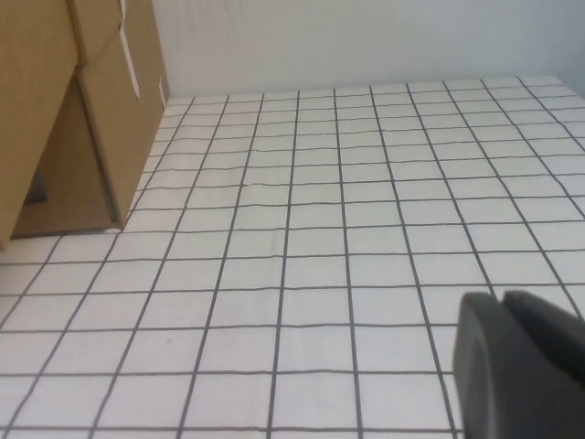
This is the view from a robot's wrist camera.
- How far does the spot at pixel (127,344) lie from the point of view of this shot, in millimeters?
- 357 millimeters
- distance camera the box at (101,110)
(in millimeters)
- 438 millimeters
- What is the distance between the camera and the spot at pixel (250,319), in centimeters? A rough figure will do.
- 37 centimeters
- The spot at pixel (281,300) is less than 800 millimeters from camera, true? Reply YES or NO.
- YES
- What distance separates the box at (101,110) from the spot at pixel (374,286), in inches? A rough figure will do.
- 10 inches
